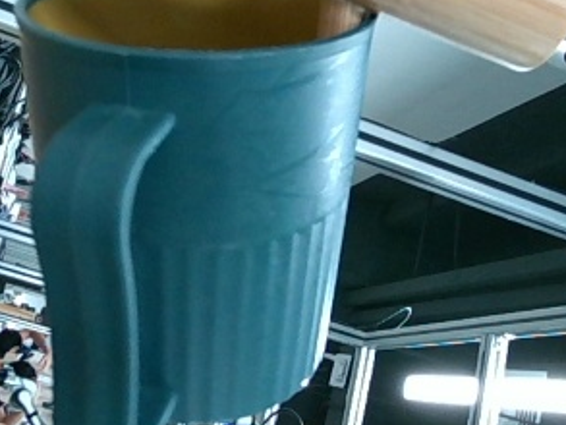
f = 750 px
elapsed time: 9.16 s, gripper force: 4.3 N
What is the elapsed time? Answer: 9.16 s
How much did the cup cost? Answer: The photo can't show what the cup cost.
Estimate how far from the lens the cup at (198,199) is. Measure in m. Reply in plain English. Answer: Its depth is about 0.149 metres.
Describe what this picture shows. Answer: A teal cup with a handle and a ribbed lower half is seen close up, with a light wooden-looking object at its rim and metal framing and bright lights behind it.
